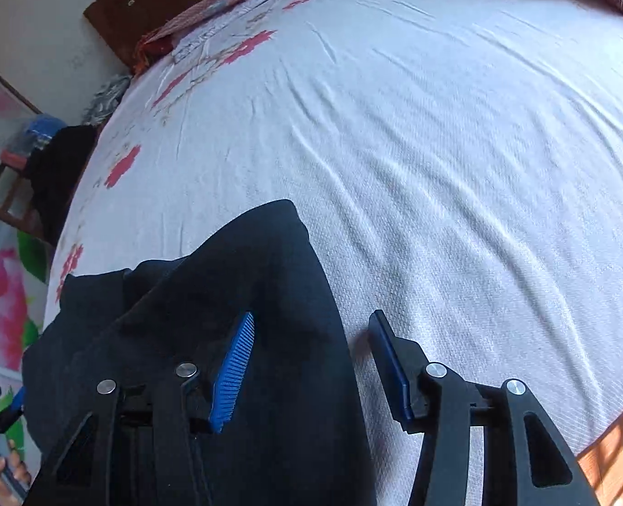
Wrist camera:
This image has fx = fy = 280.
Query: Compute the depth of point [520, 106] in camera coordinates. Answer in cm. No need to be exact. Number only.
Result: 13
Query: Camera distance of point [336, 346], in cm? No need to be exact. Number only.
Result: 12
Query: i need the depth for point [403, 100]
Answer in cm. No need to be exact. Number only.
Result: 17
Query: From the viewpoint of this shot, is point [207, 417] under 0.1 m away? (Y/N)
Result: Y.
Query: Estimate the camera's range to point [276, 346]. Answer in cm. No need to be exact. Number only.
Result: 13
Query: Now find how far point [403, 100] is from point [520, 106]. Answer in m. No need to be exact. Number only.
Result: 0.09
